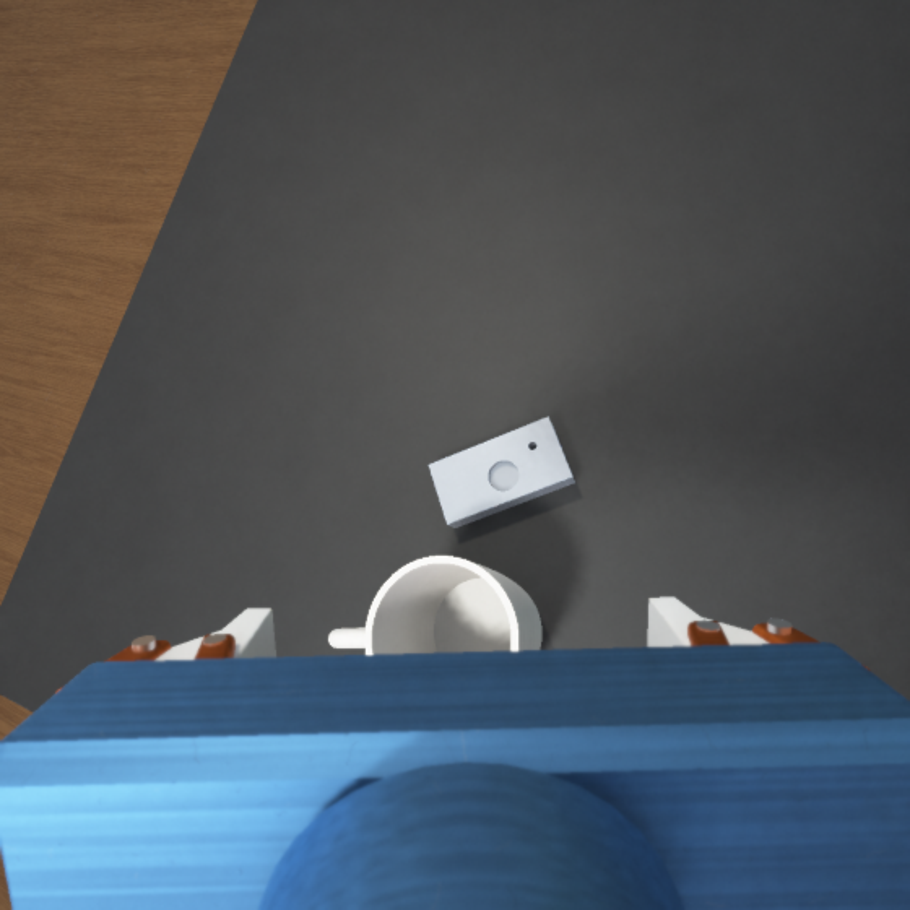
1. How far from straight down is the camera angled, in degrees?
22°
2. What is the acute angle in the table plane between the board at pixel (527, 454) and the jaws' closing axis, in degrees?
16°
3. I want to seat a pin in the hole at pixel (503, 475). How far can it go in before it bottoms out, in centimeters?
0.5 cm
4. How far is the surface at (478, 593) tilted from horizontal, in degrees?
0°
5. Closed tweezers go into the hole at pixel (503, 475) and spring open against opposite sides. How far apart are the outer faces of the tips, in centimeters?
2.0 cm
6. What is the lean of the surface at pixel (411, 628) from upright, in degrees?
2°
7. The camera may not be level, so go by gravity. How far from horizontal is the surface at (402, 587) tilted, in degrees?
89°
